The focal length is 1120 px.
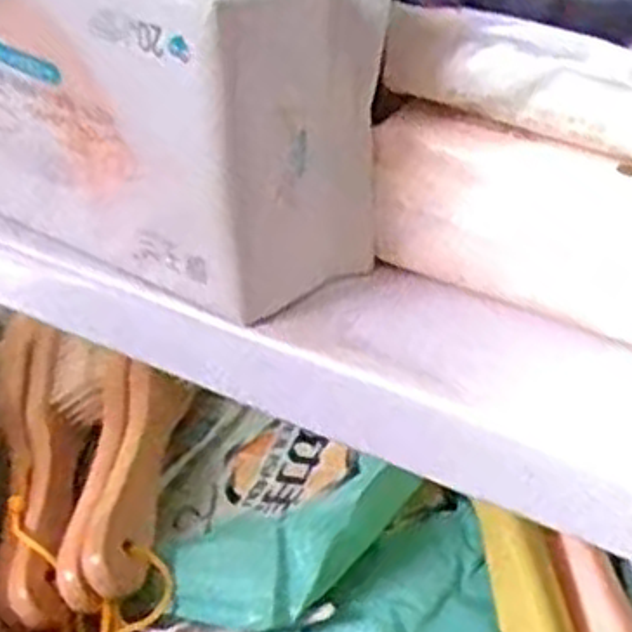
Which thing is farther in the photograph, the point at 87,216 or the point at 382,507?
the point at 382,507

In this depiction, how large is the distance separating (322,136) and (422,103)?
0.04m

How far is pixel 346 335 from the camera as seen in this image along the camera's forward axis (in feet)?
1.03

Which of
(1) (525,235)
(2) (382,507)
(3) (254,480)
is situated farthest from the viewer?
(3) (254,480)

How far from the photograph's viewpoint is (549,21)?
11.45 inches

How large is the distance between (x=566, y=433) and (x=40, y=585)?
25.0 centimetres

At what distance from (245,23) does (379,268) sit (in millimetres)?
96

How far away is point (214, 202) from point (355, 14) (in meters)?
0.06

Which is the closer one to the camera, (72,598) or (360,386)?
(360,386)

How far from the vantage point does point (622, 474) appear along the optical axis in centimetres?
29.3

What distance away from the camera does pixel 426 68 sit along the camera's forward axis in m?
0.31

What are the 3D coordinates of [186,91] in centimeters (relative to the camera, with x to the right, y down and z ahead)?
(-3.3, -5.7, 28.9)

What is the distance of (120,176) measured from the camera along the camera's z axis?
318 millimetres

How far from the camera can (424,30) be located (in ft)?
0.99

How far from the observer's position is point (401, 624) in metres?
0.41

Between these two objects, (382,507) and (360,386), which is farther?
(382,507)

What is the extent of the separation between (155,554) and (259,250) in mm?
201

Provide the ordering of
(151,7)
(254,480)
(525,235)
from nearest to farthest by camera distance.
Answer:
(151,7) → (525,235) → (254,480)

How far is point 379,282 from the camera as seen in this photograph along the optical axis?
1.109 feet

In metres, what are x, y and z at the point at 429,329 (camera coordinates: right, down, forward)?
(0.033, 0.004, 0.322)

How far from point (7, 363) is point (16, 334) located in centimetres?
1.9

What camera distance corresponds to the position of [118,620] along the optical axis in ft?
1.49

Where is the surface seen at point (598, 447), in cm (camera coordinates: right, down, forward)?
(7.6, 3.5, 29.9)
